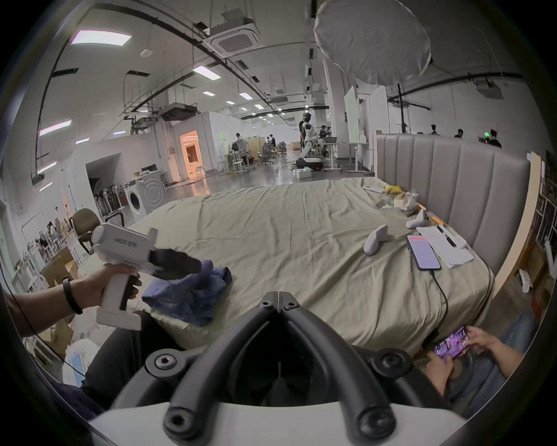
1. How far is pixel [383, 125] from me, looking through this camera? A rough figure will do.
Roughly 213 cm from the viewpoint.
2. Pixel [376, 309] vs pixel [315, 222]: is the first one nearer the camera? (Y/N)
Y
3. Depth estimate for pixel [402, 169], please. A rough figure will do.
Looks like 74 cm.
4. How distant is pixel [218, 95] from pixel [376, 309]? A rough figure will do.
approx 898 cm
5. For pixel [218, 95] and pixel [266, 229], which is farther from the camera?
That would be pixel [218, 95].
6. Tell me the distance from the viewpoint to pixel [223, 138]. A rough figure will do.
I'd say 695 cm.
